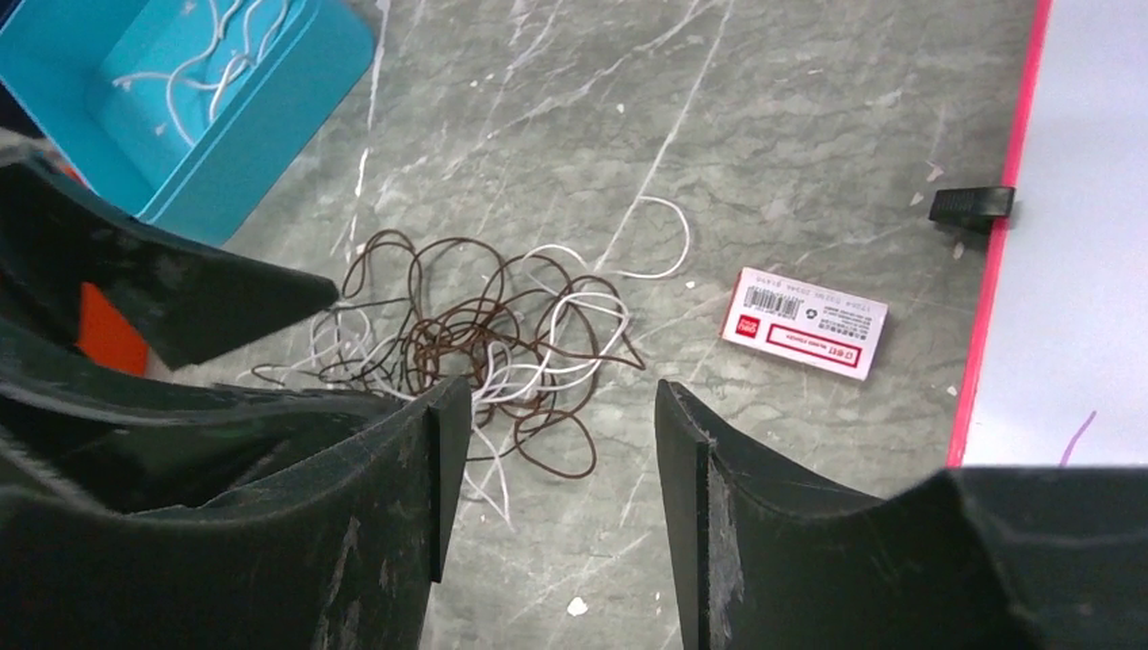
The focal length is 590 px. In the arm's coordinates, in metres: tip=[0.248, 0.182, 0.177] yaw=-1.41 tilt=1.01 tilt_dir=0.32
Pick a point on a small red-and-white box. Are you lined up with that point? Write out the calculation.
Small red-and-white box: at (795, 318)
Where the gripper would land if lowered vertically: (656, 393)
Error right in the image ≈ 0.070 m
Error up in the image ≈ 0.035 m
Image right, in the arm's axes = (cos(yaw), sin(yaw)) = (cos(-1.41), sin(-1.41)) = (0.160, -0.987)
Image up, in the arm's axes = (-sin(yaw), cos(yaw)) = (0.987, 0.160)
Move = error right · image right + error up · image up = 0.070 · (0.160, -0.987) + 0.035 · (0.987, 0.160) = (0.046, -0.063) m
Target = tip + move = (0.248, 0.182) + (0.046, -0.063) = (0.294, 0.119) m
Distance to move = √(0.046² + (-0.063)²) = 0.078 m
Lined up (within 0.02 m)? 0.078 ≥ 0.02, so no
